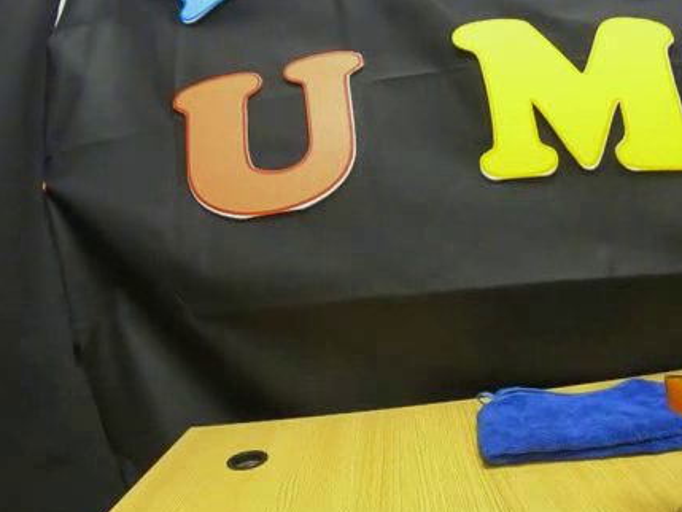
Is it the spot at pixel (151, 202) or the spot at pixel (649, 215) that's farther from the camera? -> The spot at pixel (151, 202)
How far are the spot at pixel (666, 339) and the spot at pixel (437, 291) from each other? -> Around 35.8 centimeters
Guess how far the spot at pixel (644, 231) is from the lens. -> Around 62.9 centimeters
In this picture, how far from the camera is the spot at pixel (404, 398)? -> Around 70.2 centimeters
What's the distance to the spot at pixel (437, 291) from the camera position? -> Around 68.3 centimeters
What is the depth value of the spot at pixel (654, 51)? -> Around 62.6 centimeters
